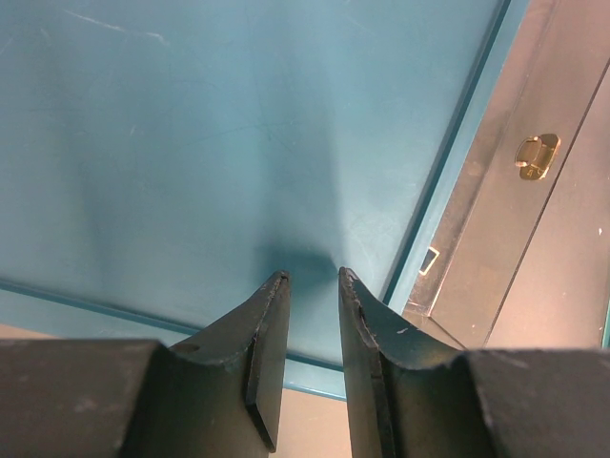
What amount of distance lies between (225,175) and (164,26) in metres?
0.053

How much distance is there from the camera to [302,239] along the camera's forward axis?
149mm

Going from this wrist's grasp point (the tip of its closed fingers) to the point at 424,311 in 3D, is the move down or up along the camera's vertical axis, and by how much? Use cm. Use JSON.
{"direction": "down", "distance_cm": 5.7}

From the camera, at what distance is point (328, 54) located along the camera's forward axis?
0.446ft

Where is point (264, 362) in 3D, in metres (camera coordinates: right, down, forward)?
(-0.010, 0.029, 0.081)

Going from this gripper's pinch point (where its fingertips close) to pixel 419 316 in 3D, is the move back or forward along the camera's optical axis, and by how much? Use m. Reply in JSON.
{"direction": "forward", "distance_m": 0.198}

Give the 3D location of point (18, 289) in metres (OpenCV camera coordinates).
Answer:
(-0.105, 0.022, 0.133)

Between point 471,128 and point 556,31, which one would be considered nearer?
point 471,128

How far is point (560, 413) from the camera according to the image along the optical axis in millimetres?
30

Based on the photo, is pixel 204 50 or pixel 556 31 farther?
pixel 556 31

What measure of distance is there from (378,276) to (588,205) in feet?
1.008

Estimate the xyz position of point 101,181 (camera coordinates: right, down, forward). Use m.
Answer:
(-0.074, -0.017, 0.131)

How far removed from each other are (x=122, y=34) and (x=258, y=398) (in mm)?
122

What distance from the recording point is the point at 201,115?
13.3 centimetres

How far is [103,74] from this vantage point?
124 millimetres

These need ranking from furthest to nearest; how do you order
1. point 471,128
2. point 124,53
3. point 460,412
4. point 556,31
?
1. point 556,31
2. point 471,128
3. point 124,53
4. point 460,412

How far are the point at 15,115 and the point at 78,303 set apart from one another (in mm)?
68

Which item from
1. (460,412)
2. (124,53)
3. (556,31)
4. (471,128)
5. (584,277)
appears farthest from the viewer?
(584,277)

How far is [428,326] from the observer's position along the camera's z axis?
0.352 meters

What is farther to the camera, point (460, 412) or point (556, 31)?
point (556, 31)

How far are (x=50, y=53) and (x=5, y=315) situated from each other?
9.2 cm

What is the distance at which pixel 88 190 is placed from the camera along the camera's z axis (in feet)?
0.430

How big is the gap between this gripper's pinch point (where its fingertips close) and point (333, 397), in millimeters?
57

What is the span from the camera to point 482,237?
1.114 feet

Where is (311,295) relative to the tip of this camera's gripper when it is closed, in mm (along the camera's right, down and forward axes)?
(0, 8, 6)

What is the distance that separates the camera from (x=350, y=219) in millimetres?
151

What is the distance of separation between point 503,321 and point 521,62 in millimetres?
237
